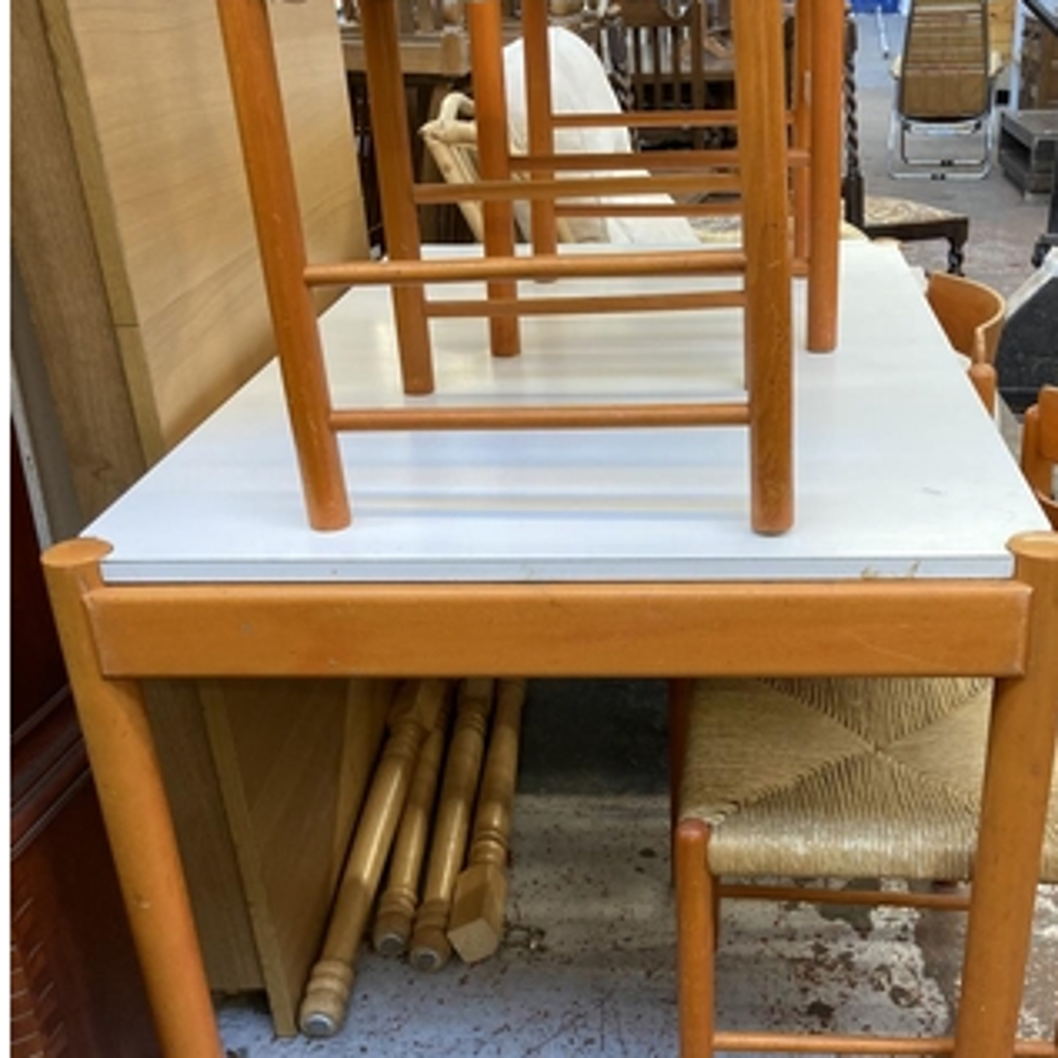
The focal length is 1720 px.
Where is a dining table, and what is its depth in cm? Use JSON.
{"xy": [585, 602], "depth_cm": 130.0}
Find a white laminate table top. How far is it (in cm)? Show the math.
Location: (602, 485)
Edge pixels: (88, 532), (996, 432)
Apparent size = sqrt((996 - 88)^2 + (532 - 432)^2) = 913 px
True size: about 75.9 cm
Distance from the camera = focal length * true size / apparent size = 1720 * 75.9 / 913 = 143.0 cm
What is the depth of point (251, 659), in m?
1.336
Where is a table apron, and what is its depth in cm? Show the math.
Location: (559, 625)
Edge pixels: (91, 625), (1026, 625)
Apparent size = 1026 - 91 = 935 px
True size: about 71.3 cm
Distance from the camera = focal length * true size / apparent size = 1720 * 71.3 / 935 = 131.2 cm
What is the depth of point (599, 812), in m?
2.223
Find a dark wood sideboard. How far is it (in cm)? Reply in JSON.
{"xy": [65, 972], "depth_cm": 153.3}
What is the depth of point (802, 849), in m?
1.452
